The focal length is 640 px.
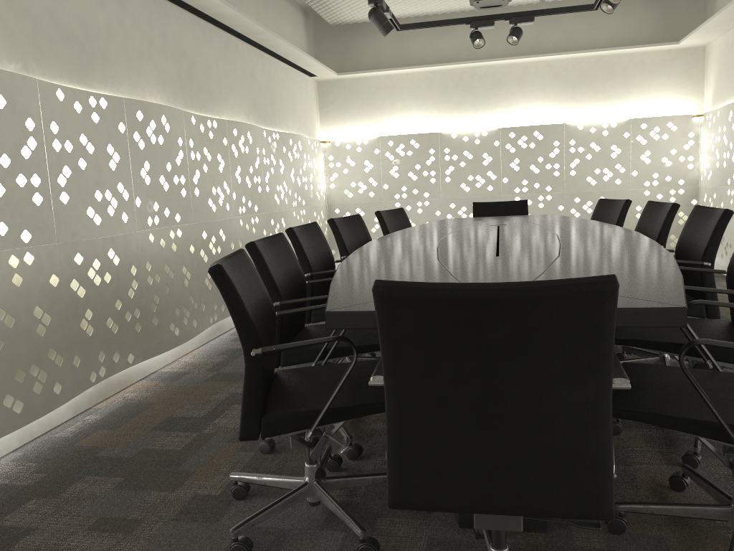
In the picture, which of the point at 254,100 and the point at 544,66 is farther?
the point at 544,66

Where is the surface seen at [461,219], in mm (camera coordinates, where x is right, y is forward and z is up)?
(650, 4381, 383)

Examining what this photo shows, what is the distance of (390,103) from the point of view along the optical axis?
6.49 meters

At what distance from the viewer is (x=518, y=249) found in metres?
2.39

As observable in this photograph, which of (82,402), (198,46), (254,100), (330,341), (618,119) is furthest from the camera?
(618,119)

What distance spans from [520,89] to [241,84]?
9.50 ft

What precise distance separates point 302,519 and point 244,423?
408mm

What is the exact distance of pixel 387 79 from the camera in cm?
646

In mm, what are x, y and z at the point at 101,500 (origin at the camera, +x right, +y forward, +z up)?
(-825, 1974, -698)

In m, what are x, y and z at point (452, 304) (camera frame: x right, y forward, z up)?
(0.14, 1.08, -0.05)

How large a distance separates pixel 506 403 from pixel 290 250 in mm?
1546

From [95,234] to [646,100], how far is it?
5.20m

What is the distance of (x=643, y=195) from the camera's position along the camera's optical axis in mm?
6004

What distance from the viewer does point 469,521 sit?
1699 millimetres

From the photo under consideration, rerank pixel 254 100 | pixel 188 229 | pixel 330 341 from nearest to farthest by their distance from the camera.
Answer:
pixel 330 341 < pixel 188 229 < pixel 254 100

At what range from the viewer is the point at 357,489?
6.42 ft

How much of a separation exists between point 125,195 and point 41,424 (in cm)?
118

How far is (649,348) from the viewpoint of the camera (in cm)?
204

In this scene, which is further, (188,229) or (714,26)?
(714,26)

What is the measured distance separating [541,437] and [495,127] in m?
5.55

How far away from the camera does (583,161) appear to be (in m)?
6.06

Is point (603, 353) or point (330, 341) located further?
point (330, 341)

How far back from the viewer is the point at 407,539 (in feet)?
5.47
